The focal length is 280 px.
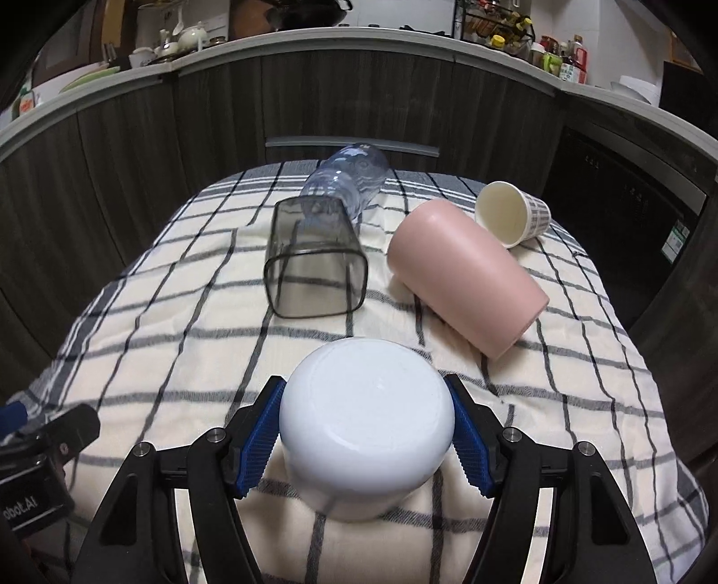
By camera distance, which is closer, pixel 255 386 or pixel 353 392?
pixel 353 392

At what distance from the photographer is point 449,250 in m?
0.166

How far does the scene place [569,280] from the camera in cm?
25.5

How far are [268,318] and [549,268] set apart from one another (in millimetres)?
299

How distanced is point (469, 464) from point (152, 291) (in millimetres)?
270

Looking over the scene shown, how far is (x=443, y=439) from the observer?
3.25 inches

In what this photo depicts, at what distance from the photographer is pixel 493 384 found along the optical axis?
165 mm

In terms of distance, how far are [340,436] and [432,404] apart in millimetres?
33

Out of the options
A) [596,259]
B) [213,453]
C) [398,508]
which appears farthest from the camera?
[596,259]

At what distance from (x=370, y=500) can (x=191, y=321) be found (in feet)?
0.587

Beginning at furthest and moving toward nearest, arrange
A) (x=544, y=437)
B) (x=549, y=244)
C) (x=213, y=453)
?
(x=549, y=244), (x=544, y=437), (x=213, y=453)

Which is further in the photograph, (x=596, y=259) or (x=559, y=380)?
(x=596, y=259)

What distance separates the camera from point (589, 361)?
0.178 metres

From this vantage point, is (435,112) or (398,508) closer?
(398,508)

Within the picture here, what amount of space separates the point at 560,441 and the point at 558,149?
96.1 cm

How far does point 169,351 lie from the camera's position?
0.162 meters

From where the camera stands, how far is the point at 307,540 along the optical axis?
9.6 centimetres

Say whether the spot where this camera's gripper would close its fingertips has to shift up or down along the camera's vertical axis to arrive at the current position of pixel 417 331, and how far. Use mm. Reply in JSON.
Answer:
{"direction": "up", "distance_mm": 20}

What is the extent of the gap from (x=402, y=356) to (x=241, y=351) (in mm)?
119

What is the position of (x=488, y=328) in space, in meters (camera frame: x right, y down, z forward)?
(0.075, 0.012, 0.154)

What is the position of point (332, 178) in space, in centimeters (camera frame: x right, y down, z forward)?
(-2.9, -12.3, 23.9)

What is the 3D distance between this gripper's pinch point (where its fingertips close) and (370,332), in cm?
6.4

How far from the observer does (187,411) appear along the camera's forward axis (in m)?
0.135

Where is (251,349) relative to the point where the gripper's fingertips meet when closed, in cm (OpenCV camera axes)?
(-7.6, -0.9, 4.3)

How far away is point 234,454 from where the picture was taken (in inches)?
2.55

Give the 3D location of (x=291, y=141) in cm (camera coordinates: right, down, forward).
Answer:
(-24.3, -56.5, 78.7)

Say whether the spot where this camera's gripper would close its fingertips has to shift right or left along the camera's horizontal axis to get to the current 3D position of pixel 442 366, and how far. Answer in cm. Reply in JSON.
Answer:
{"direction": "right", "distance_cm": 5.1}
